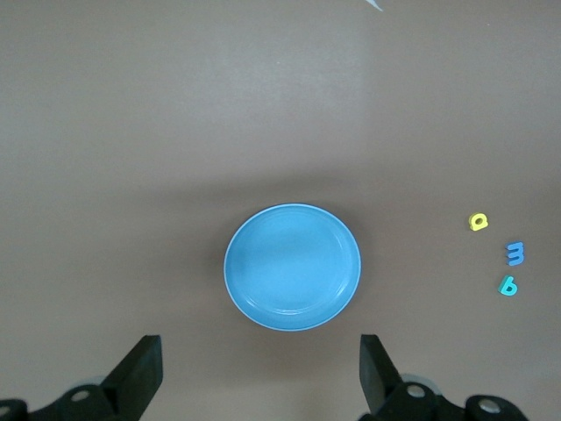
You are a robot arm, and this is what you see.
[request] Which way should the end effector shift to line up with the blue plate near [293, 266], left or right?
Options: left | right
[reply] right
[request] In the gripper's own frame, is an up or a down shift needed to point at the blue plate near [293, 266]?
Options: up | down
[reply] down
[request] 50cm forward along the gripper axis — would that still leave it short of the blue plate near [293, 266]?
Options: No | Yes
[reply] No
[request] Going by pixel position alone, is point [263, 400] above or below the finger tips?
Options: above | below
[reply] below
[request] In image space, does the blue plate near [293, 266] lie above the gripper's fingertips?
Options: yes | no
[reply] yes
